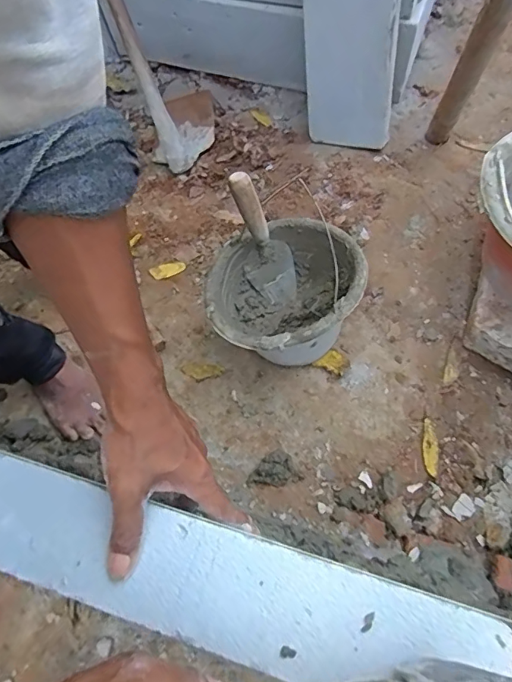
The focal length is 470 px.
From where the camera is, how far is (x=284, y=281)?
86.6 cm

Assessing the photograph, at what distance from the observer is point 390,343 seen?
0.852 metres

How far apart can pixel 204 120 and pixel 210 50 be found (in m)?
0.192

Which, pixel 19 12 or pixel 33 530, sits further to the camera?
pixel 33 530

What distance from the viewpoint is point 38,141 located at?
23.8 centimetres

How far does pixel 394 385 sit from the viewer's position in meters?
0.815

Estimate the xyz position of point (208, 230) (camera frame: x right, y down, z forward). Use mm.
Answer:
(-104, -249, 1034)

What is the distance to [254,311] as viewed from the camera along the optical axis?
2.757ft

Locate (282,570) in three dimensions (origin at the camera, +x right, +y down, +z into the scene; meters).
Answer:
(0.021, 0.164, 0.363)

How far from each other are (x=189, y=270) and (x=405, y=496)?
1.918 feet

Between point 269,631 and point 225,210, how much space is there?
869 millimetres

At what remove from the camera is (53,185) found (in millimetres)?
255

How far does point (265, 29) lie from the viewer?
3.498 ft

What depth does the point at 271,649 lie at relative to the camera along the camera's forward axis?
343 mm

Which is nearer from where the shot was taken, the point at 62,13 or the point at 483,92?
the point at 62,13

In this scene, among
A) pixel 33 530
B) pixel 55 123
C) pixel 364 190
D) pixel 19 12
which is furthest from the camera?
pixel 364 190

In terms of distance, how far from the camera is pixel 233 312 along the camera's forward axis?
0.818m

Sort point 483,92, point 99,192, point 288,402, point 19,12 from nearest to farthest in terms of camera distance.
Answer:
1. point 19,12
2. point 99,192
3. point 288,402
4. point 483,92

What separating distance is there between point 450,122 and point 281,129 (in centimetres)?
43.7

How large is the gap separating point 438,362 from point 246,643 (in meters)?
0.605

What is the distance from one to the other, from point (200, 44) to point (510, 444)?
3.887 ft

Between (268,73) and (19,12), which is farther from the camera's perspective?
(268,73)

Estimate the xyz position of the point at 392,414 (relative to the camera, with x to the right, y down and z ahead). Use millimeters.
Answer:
(231, 119, 794)
